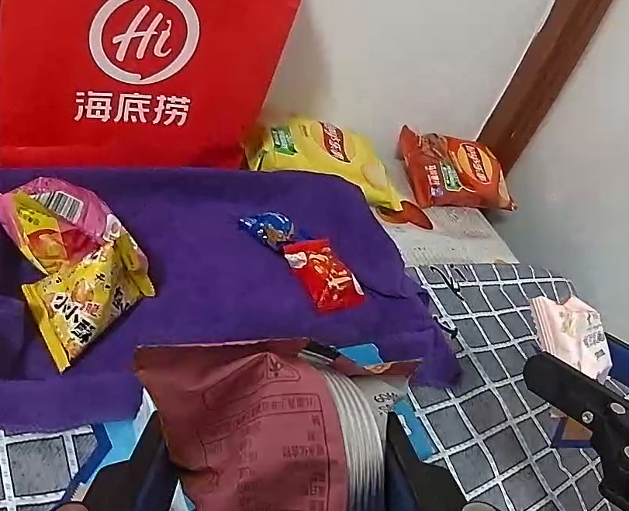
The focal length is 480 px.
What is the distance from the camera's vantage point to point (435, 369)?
0.377 meters

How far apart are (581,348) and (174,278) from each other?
0.283 metres

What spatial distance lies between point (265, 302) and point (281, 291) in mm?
20

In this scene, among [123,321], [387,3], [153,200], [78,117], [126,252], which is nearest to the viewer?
[126,252]

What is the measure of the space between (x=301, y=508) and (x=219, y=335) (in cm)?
25.0

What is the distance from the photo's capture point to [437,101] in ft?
2.147

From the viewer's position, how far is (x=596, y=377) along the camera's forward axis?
18.4 centimetres

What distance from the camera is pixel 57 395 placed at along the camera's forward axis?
222 mm

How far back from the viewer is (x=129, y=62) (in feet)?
1.075

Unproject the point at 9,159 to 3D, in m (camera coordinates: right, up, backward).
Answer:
(-0.250, 0.087, -0.333)

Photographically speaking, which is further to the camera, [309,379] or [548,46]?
[548,46]

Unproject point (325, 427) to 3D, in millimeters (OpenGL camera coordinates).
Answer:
(3, -35, -93)

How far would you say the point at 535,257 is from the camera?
71.3 cm

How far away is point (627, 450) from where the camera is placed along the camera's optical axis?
12.7 cm

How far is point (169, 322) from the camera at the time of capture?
322mm

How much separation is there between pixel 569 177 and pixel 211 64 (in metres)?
0.559

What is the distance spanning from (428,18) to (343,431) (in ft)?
1.906

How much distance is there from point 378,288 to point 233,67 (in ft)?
0.729

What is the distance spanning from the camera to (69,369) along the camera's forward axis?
0.264 meters

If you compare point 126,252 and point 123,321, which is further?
point 123,321

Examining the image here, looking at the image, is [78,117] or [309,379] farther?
[78,117]

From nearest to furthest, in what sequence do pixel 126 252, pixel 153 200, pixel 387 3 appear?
1. pixel 126 252
2. pixel 153 200
3. pixel 387 3

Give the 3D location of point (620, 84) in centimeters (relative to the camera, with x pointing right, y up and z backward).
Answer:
(44.9, 25.9, -56.0)
